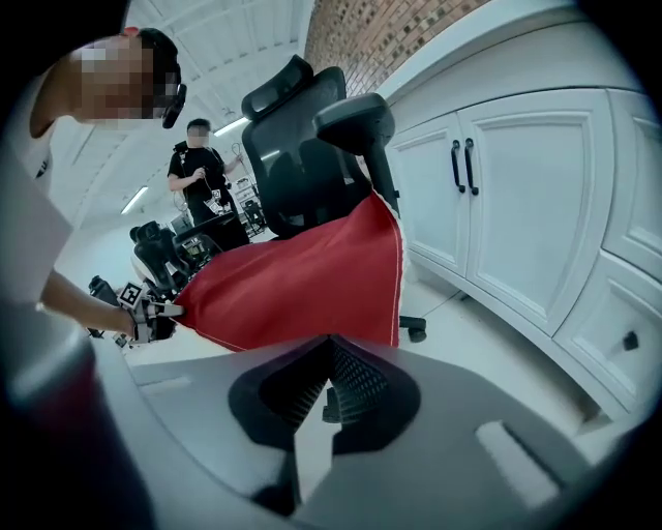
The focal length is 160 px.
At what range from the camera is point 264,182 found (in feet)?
1.914

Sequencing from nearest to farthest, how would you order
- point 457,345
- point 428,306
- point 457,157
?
point 457,157
point 457,345
point 428,306

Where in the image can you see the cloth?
(300, 280)

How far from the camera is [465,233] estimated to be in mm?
320

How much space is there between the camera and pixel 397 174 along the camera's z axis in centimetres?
46.7

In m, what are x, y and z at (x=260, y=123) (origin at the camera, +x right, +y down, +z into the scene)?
(-0.303, -0.579, 0.506)

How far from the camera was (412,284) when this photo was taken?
678 millimetres

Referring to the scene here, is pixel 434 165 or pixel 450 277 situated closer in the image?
pixel 434 165

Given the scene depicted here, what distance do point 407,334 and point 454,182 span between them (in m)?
0.474

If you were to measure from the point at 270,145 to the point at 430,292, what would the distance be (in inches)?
35.23

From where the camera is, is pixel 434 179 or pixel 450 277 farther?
pixel 450 277

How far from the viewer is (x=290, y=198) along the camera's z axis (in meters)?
0.559

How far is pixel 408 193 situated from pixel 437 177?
0.137m

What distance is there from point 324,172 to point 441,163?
0.340 metres

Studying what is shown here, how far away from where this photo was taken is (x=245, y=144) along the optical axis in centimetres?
56.3

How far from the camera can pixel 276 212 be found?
1.997 feet

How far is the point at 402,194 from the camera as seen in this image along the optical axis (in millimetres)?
493

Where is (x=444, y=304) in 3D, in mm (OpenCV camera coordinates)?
(436, 173, 519)
